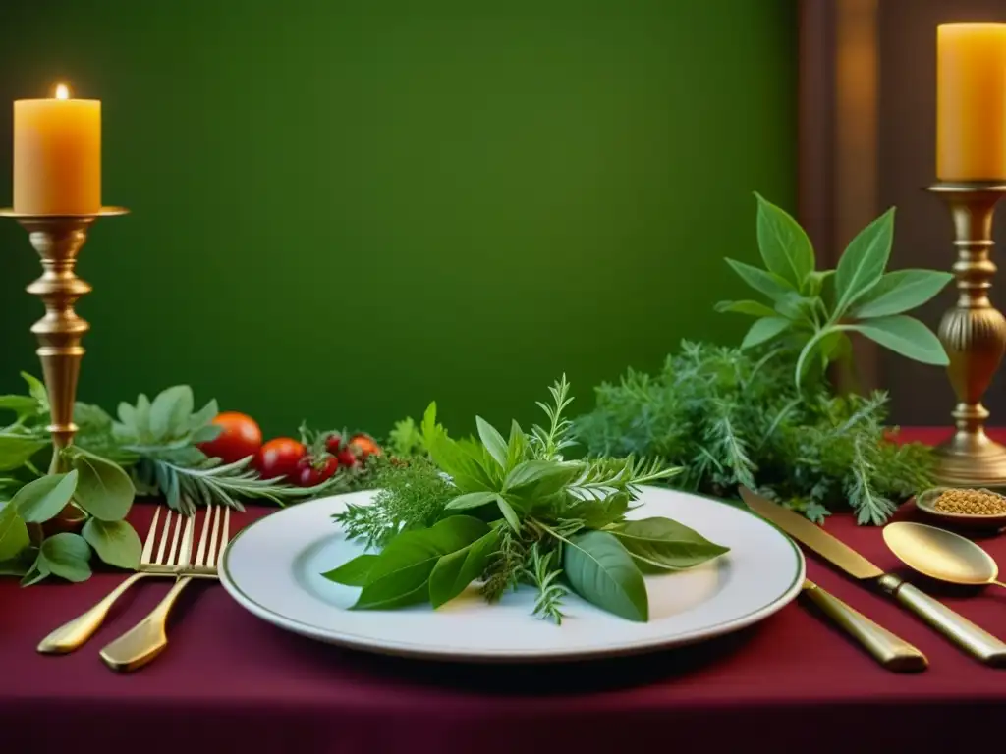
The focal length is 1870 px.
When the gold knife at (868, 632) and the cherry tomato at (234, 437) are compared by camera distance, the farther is the cherry tomato.
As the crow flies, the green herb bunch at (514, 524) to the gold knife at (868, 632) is 17.0 centimeters.
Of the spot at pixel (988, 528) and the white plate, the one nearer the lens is the white plate.
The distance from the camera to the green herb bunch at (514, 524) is 87.7 centimeters.
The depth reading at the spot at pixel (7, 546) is 95.4 centimeters.
